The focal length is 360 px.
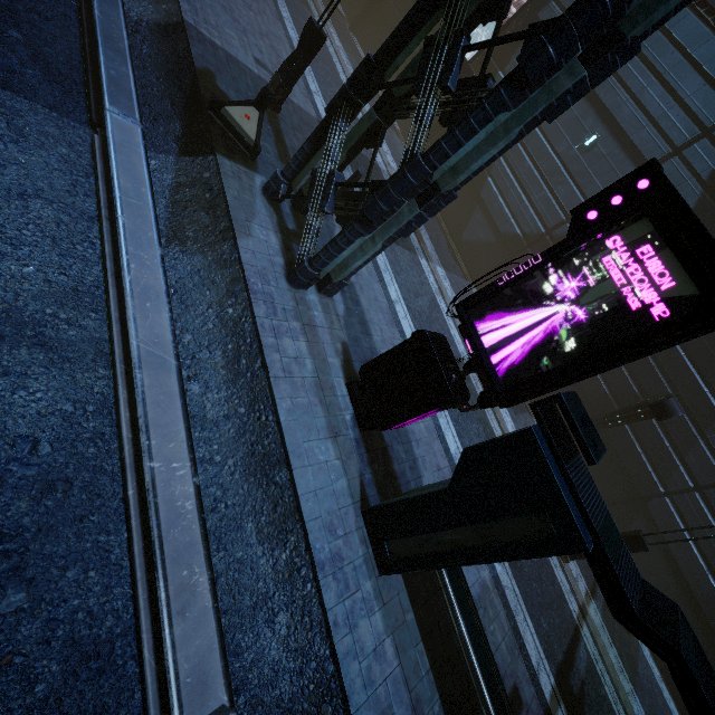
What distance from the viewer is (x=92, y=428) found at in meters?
5.11

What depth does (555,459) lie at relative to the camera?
4.84m

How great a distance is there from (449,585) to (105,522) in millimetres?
5237

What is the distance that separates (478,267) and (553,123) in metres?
7.35

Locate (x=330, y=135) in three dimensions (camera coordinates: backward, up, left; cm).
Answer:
(-773, 480, 59)

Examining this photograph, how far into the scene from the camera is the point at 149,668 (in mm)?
4285

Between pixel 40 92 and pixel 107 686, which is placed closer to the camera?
pixel 107 686

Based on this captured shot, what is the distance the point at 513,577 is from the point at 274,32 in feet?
67.9

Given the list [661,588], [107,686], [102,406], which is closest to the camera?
[107,686]

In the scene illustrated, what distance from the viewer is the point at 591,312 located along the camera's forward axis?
510 centimetres

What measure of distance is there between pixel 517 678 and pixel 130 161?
13130 mm

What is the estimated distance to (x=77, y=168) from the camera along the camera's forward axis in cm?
674

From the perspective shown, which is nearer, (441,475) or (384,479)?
(384,479)

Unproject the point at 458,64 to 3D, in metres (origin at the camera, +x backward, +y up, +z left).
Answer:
(-5.66, 4.64, -1.60)

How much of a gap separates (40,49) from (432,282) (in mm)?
12580

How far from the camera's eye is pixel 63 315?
18.0ft

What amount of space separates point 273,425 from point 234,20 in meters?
14.1

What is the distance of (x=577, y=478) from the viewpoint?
488 centimetres

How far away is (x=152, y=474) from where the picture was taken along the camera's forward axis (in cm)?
474

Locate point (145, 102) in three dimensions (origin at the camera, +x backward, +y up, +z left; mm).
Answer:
(-8625, 6159, 5108)

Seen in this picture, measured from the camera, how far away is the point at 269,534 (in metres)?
5.70

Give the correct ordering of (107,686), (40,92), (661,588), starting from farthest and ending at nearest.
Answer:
(661,588)
(40,92)
(107,686)

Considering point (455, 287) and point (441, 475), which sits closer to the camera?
point (441, 475)
